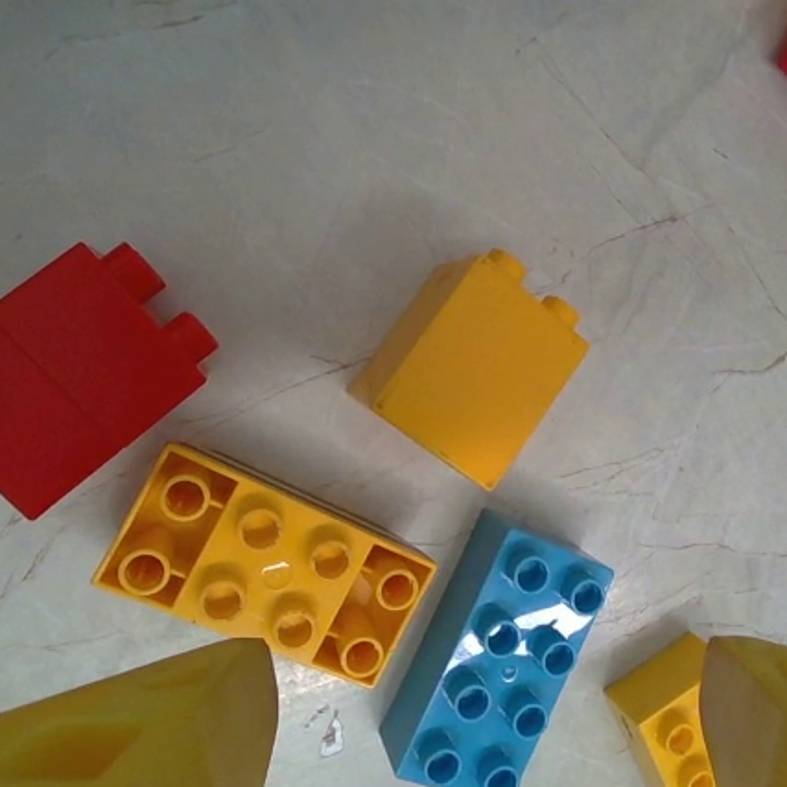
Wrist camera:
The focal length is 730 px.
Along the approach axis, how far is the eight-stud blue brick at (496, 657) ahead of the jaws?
The eight-stud blue brick at (496, 657): 5.4 centimetres.
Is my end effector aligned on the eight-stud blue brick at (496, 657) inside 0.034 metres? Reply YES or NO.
NO
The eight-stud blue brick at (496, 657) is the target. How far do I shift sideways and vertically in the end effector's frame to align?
You'd move 0.3 centimetres to the right and 5.1 centimetres down.
